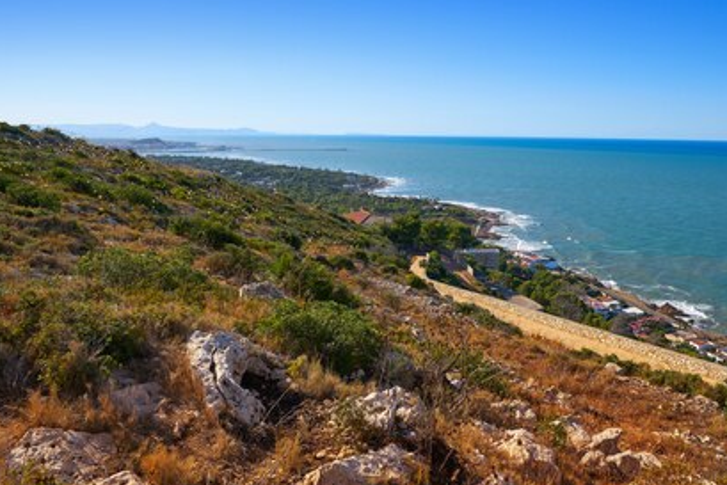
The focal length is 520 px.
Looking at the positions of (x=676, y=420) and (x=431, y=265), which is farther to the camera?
(x=431, y=265)

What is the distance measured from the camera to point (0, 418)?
5756 millimetres

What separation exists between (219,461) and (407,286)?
20244mm

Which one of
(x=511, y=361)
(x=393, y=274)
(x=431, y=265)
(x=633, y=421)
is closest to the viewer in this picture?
(x=633, y=421)

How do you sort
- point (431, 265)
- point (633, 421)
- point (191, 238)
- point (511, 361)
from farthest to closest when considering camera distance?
point (431, 265) → point (191, 238) → point (511, 361) → point (633, 421)

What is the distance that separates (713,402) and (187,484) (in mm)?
14418

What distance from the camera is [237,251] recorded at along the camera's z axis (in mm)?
17714

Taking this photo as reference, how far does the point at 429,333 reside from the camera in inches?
598

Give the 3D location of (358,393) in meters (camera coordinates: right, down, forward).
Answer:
(-0.02, 2.03, 7.26)

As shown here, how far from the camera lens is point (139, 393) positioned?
252 inches

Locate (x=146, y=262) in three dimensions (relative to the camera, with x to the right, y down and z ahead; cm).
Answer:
(-431, 36, 1129)

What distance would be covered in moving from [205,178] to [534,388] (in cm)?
3865

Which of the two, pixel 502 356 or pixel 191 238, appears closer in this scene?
pixel 502 356

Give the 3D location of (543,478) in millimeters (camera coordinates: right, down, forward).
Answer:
(2110, 2743, 6019)

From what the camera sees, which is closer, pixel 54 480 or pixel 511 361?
pixel 54 480

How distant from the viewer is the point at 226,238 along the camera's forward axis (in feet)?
69.1

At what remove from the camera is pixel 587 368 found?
49.1 ft

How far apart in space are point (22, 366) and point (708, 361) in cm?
2460

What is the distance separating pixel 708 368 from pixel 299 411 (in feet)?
63.9

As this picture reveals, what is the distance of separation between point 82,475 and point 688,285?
45712mm

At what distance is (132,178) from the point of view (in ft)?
107

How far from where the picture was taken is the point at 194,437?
19.2 feet

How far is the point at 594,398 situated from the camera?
475 inches
